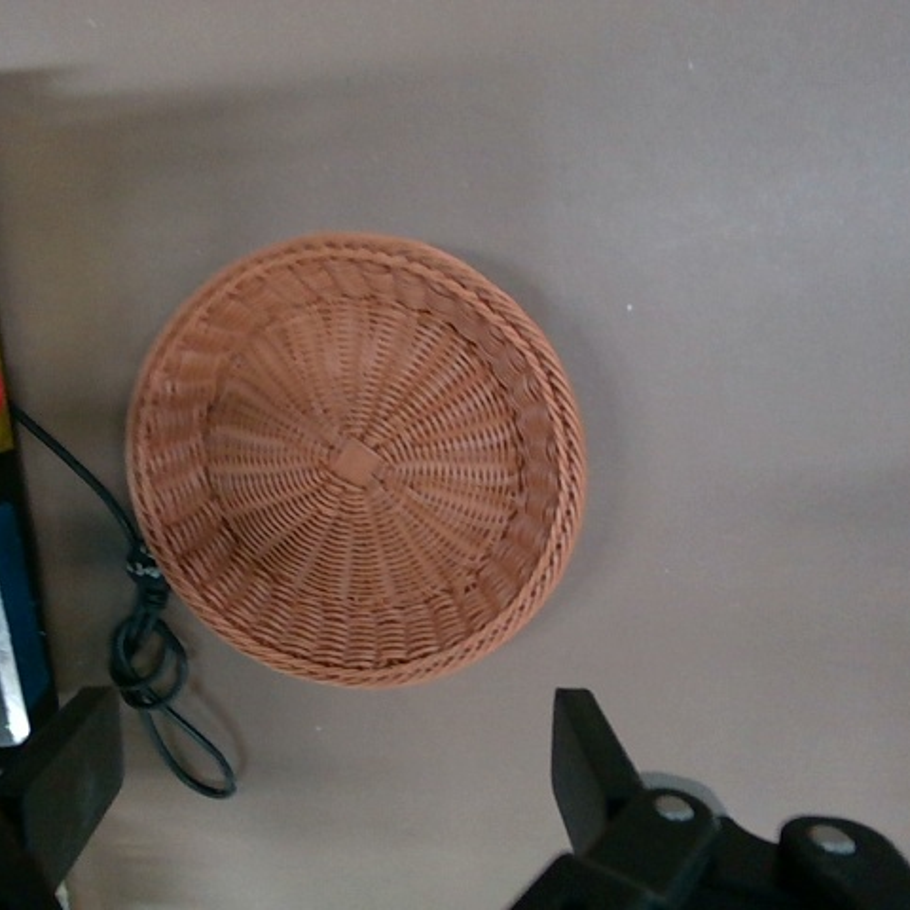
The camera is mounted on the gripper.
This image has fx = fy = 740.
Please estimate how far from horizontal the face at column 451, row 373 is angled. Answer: 4°
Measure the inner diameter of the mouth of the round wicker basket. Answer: 27.3 cm
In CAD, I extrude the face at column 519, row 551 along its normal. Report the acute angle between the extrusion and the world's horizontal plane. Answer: 33°
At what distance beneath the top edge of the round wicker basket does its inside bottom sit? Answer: 4.3 cm
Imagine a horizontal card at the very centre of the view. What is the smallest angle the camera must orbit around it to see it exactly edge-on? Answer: 76°
